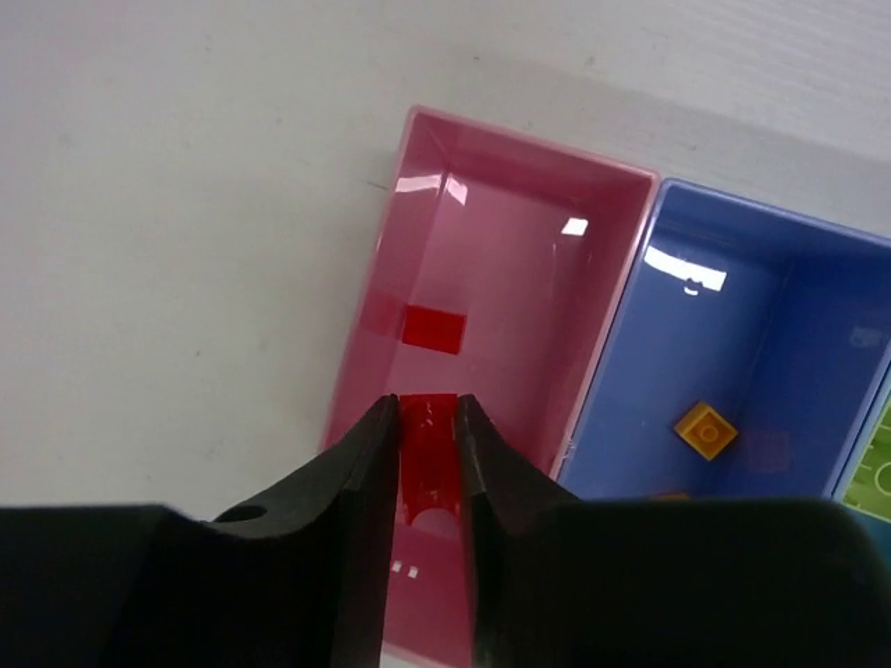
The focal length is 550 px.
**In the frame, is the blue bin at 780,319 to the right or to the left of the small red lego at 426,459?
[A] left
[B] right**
B

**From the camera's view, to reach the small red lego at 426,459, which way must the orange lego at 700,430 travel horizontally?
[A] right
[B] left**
B

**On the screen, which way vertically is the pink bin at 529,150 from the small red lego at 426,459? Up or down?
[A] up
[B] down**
A

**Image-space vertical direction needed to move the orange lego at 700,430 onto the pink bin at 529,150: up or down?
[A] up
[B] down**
A

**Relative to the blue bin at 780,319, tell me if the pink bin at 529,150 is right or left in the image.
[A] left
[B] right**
A

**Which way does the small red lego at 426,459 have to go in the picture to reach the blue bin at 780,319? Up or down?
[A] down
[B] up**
B

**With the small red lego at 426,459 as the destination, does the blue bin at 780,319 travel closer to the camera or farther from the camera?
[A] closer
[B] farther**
A

